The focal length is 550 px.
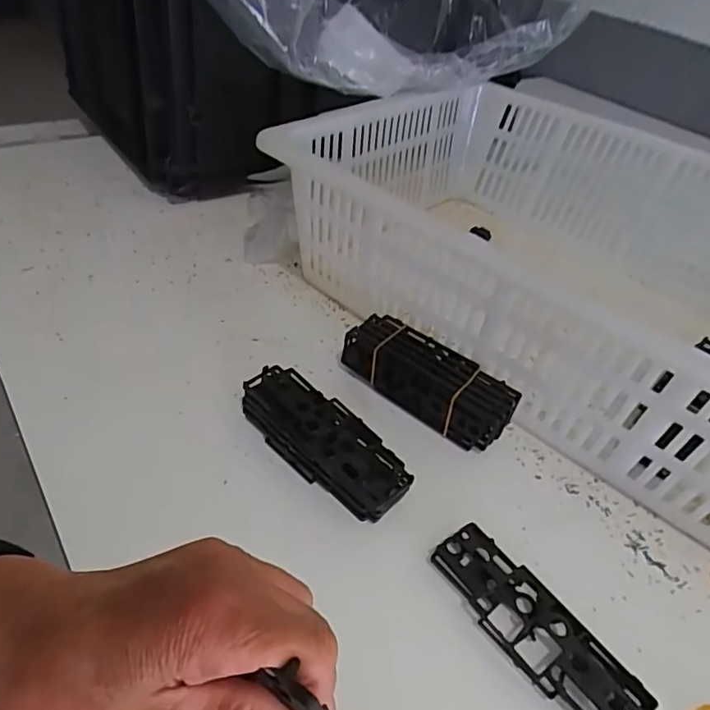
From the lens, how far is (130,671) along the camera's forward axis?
16.3 cm

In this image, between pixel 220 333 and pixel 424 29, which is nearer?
pixel 220 333

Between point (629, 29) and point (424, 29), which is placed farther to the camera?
point (629, 29)

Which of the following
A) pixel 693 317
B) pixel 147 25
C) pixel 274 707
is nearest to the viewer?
pixel 274 707

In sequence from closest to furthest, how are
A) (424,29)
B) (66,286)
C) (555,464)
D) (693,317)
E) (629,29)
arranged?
(555,464)
(66,286)
(693,317)
(424,29)
(629,29)

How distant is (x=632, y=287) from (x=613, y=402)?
1.083 ft

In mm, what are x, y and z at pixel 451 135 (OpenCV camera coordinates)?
(117, -272, 687)

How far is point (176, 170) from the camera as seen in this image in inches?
23.15

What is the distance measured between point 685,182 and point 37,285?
25.57 inches

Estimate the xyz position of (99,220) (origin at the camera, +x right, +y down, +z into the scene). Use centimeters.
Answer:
(-27.4, -14.4, 55.8)

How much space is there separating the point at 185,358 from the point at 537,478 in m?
0.282

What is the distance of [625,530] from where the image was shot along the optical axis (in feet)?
1.278

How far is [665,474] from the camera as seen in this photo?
0.377m

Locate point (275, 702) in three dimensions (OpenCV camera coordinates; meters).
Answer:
(-0.028, 0.119, 0.187)

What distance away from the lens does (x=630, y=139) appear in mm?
615

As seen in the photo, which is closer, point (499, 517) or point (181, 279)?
point (499, 517)

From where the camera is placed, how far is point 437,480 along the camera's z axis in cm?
38.8

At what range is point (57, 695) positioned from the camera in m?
0.164

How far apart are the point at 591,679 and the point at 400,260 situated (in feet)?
0.952

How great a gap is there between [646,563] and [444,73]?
0.515 metres

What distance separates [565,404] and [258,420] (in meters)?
0.215

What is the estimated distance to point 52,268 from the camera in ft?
1.600

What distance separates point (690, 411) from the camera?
0.339 metres
